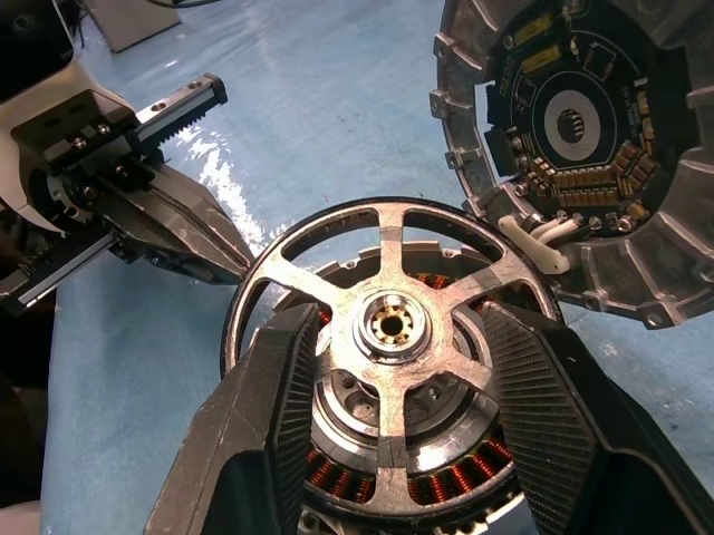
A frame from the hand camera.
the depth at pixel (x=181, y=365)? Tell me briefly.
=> In this image, the depth of pixel (x=181, y=365) is roughly 18.9 cm.
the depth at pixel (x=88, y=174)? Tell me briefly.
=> In this image, the depth of pixel (x=88, y=174) is roughly 16.4 cm.
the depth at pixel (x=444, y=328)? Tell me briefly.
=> In this image, the depth of pixel (x=444, y=328) is roughly 10.4 cm.
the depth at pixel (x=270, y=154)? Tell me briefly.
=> In this image, the depth of pixel (x=270, y=154) is roughly 29.3 cm.
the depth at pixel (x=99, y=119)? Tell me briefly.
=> In this image, the depth of pixel (x=99, y=119) is roughly 16.6 cm.
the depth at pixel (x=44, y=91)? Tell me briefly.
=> In this image, the depth of pixel (x=44, y=91) is roughly 15.9 cm.
